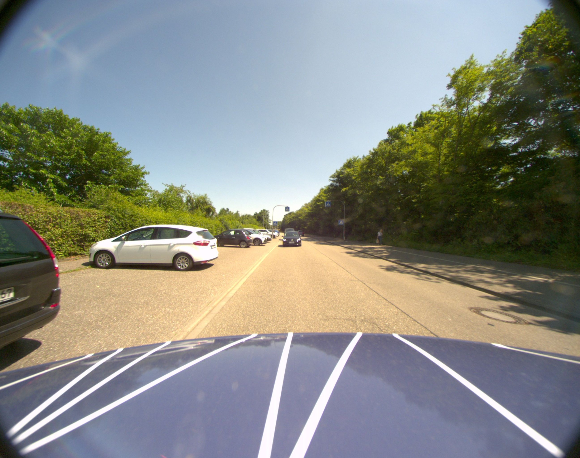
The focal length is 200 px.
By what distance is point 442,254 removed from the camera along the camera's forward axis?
12811 millimetres

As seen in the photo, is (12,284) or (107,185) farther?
(107,185)

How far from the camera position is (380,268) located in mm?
9132

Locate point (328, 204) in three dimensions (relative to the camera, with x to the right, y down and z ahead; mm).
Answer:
(5712, -4085, 31148)

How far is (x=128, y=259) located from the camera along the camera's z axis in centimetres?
693

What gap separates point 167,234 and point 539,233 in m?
16.5

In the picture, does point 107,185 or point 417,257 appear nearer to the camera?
point 417,257

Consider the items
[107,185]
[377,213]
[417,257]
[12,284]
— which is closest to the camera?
[12,284]

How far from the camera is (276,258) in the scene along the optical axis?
11.8 metres

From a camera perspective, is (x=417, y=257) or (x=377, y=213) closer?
(x=417, y=257)

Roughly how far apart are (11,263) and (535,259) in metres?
14.8

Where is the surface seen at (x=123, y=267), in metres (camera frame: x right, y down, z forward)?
(-5.72, 1.24, 6.93)

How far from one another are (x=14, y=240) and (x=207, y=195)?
27.1 meters

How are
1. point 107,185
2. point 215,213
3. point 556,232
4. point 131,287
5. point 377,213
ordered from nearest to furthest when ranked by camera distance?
point 131,287
point 556,232
point 107,185
point 377,213
point 215,213

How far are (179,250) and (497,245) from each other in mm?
15353

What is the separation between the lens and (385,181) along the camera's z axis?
2148cm

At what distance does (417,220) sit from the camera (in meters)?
20.9

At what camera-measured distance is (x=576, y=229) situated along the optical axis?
28.4 ft

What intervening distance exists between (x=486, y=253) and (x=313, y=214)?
52.0 m

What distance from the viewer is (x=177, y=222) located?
598 inches

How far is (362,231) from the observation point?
29516mm

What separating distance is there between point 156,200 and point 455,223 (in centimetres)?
3006

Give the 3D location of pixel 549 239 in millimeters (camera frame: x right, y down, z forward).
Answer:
(10895, 340, 8579)
